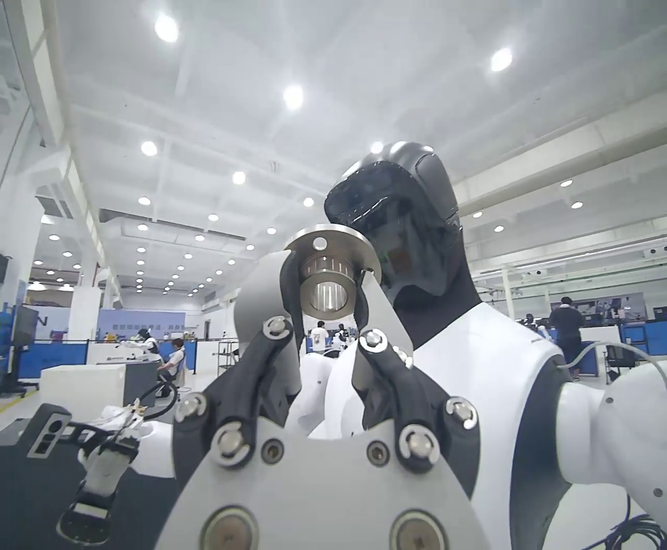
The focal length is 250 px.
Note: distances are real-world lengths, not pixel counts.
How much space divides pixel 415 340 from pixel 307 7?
3.218 meters

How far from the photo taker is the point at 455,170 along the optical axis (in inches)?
159.54

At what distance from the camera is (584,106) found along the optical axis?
103.80 inches

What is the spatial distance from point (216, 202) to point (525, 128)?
5158 millimetres

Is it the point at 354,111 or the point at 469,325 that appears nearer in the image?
the point at 469,325

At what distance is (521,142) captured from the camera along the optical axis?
3354mm

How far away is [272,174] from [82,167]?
3.360 meters

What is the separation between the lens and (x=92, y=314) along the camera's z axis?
5.229 meters

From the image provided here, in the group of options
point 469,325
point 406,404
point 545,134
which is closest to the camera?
point 406,404

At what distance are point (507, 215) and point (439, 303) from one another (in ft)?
17.216

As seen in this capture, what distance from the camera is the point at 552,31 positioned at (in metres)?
2.013

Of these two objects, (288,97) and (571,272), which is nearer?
(288,97)

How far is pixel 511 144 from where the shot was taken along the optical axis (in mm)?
3408

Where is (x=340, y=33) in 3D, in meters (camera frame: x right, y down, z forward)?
(0.149, -2.463, 2.367)

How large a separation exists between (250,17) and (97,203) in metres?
4.946

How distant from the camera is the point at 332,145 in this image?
3767 millimetres

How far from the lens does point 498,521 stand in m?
0.192

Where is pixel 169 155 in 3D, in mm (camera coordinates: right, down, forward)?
(-2424, -1915, 3770)

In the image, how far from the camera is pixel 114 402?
3.071 ft

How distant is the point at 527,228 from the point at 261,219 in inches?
212.55

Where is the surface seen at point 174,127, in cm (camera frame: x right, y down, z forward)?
(-218.4, -218.7, 347.9)

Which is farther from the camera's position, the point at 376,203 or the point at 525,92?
the point at 525,92

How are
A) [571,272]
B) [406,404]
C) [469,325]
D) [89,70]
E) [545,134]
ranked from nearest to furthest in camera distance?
[406,404]
[469,325]
[89,70]
[545,134]
[571,272]
